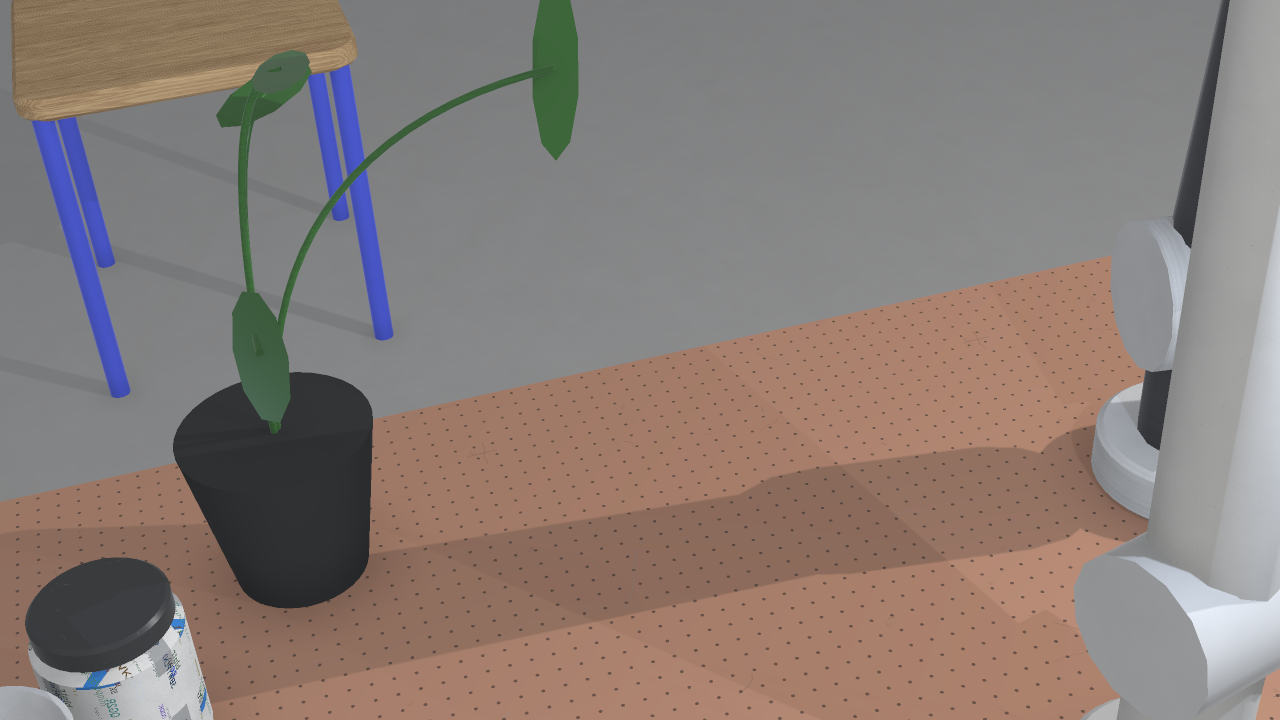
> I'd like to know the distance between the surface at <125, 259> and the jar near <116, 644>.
approx. 194.7 centimetres
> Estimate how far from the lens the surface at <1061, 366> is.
approx. 109.4 centimetres
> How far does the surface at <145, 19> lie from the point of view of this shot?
approx. 223.6 centimetres
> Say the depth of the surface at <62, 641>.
approx. 78.1 centimetres
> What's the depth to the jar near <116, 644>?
approx. 77.8 centimetres
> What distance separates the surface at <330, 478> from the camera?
approx. 88.1 centimetres
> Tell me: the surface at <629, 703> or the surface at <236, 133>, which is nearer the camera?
the surface at <629, 703>
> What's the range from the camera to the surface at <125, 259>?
approx. 261.4 centimetres
